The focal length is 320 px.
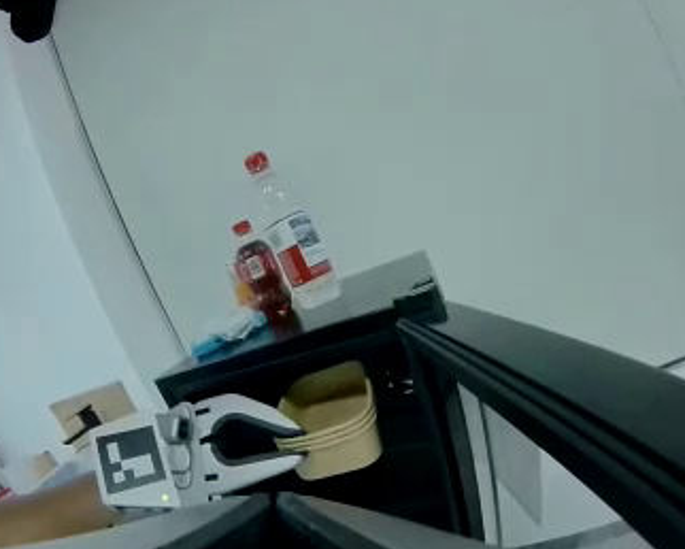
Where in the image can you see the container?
[332,418]

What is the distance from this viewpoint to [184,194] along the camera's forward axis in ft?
2.865

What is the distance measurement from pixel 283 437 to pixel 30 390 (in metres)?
1.421

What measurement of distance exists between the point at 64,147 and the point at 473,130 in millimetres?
1161

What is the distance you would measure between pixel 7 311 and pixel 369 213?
138.2 centimetres

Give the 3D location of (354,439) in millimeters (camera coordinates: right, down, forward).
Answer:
(16, 161, 294)

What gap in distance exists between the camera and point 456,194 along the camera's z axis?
0.785m

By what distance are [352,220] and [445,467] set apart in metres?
0.665

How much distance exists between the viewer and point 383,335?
0.279m

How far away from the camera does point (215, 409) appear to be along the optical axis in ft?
0.932

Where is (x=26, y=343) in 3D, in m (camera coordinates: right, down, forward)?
(-1.206, 0.209, 0.863)

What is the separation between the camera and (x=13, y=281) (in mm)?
819

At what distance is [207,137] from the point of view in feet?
2.742

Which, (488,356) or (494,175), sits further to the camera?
(494,175)

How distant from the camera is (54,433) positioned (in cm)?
92.7

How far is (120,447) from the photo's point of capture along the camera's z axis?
7.99 inches

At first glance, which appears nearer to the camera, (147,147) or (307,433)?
(307,433)
